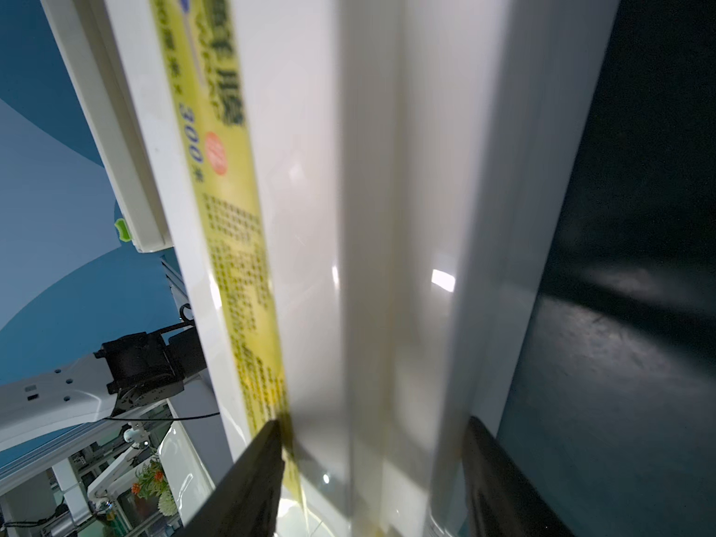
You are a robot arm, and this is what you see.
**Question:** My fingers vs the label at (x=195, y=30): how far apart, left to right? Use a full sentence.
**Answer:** In the left-right direction, the label at (x=195, y=30) is displaced from the claw by 31 mm to the left.

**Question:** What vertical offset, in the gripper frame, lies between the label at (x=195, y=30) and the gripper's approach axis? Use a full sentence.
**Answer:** On the wrist cam picture, the label at (x=195, y=30) is away from where the fingers aim, vertically, by 98 mm up.

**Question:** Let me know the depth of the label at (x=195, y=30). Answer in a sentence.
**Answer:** The distance from the camera to the label at (x=195, y=30) comes out to 55 mm.

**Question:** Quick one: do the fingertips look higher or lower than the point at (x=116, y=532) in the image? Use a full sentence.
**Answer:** The fingertips are higher in the image.

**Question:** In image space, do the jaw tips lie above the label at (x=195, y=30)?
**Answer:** No.

